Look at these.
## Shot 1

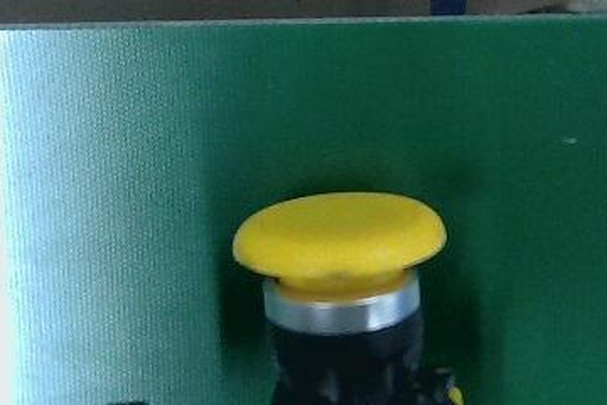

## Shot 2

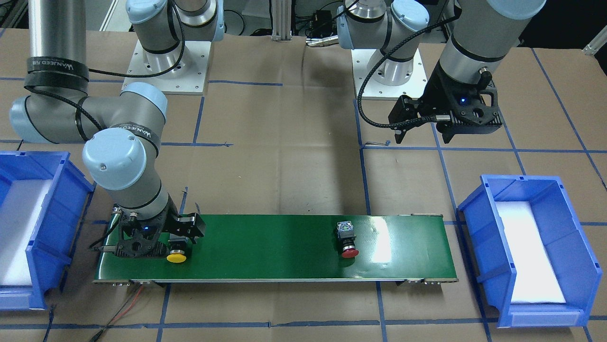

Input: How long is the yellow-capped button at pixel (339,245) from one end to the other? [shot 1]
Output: 4.1 centimetres
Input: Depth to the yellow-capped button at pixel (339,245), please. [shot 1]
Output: 14.5 centimetres
